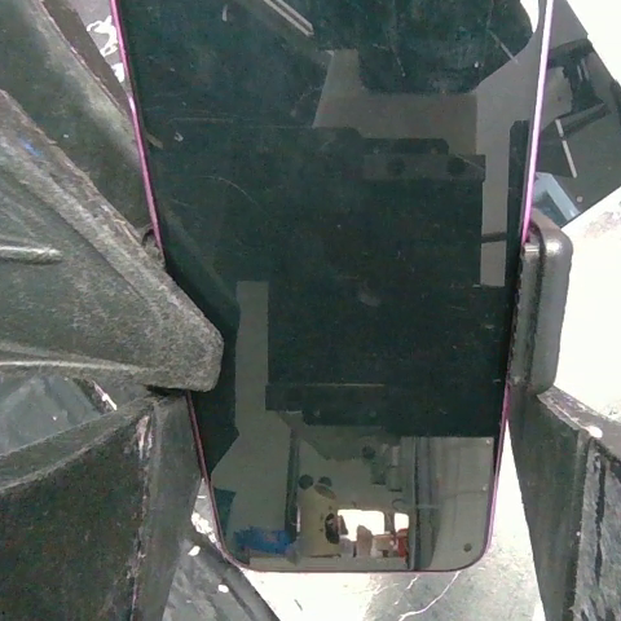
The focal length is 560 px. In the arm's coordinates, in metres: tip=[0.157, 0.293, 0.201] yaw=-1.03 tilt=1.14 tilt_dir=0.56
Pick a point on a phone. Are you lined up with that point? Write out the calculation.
Phone: pixel (337, 113)
Going straight down, the gripper lands at: (359, 382)
Error right in the picture ≈ 0.001 m
Error up in the picture ≈ 0.035 m
Picture right, in the arm's axes = (cos(yaw), sin(yaw)) = (cos(-1.03), sin(-1.03)) = (0.515, -0.857)
Picture up, in the arm's axes = (-sin(yaw), cos(yaw)) = (0.857, 0.515)
Move = error right × picture right + error up × picture up = 0.001 × (0.515, -0.857) + 0.035 × (0.857, 0.515) = (0.031, 0.017) m
New position = tip + move = (0.157, 0.293) + (0.031, 0.017) = (0.188, 0.310) m
Length of the move = √(0.031² + 0.017²) = 0.035 m
Lined up (within 0.02 m)? 0.035 ≥ 0.02, so no
